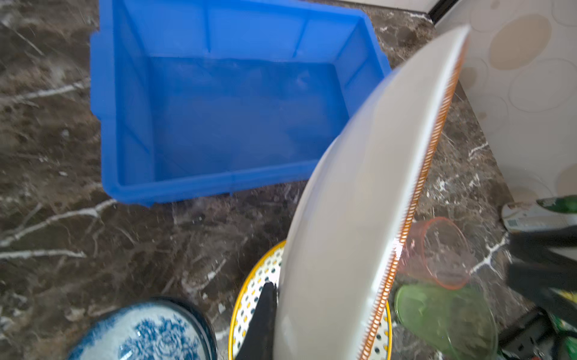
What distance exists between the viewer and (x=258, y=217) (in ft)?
0.976

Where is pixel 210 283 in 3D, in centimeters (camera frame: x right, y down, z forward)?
(-9.7, 12.3, 26.0)

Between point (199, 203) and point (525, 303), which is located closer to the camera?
point (199, 203)

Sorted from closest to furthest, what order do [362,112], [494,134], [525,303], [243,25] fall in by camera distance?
[362,112]
[243,25]
[525,303]
[494,134]

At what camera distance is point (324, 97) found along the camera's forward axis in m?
0.382

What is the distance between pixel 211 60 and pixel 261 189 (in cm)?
21.8

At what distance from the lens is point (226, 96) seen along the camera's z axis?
1.066 feet

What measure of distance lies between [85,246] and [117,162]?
0.131 m

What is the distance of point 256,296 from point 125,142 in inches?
8.29

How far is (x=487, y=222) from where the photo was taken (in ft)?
1.409

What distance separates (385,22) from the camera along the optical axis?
50.9cm

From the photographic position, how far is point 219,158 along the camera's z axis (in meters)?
0.297

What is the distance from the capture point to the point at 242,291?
8.72 inches

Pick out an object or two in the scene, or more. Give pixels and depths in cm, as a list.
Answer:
- bin [115, 124]: 18.6 cm

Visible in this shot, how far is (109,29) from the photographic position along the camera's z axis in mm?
207

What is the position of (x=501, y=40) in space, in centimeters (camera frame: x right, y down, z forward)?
(54.1, -32.8, 50.7)

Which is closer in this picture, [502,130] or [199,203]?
[199,203]

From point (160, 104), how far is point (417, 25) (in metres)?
0.658
